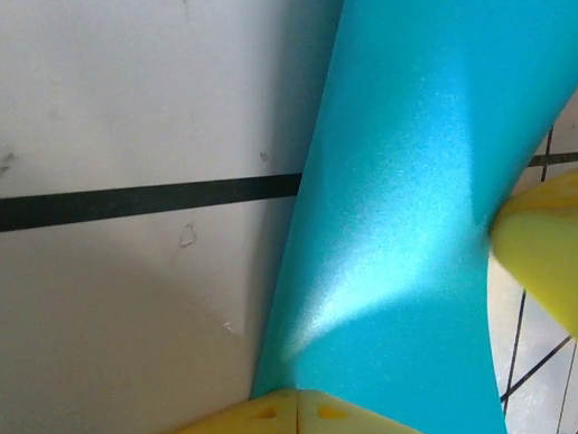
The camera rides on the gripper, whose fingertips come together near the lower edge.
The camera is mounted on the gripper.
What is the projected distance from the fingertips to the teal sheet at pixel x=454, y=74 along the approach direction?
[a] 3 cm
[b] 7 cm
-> a
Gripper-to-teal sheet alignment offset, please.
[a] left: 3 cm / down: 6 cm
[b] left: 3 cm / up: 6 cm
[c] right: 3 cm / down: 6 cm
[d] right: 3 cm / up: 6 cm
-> d
